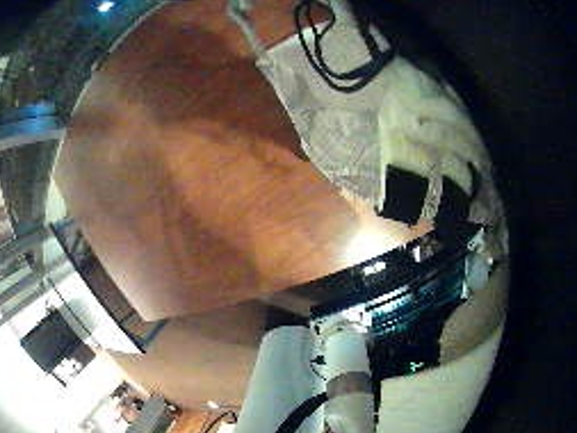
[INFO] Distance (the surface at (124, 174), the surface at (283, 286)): 37.4 centimetres
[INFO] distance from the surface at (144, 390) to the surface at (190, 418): 227.8 centimetres
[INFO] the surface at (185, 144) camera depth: 23.2 centimetres
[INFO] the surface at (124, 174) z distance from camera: 23.2 centimetres
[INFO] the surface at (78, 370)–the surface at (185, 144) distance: 744.3 centimetres
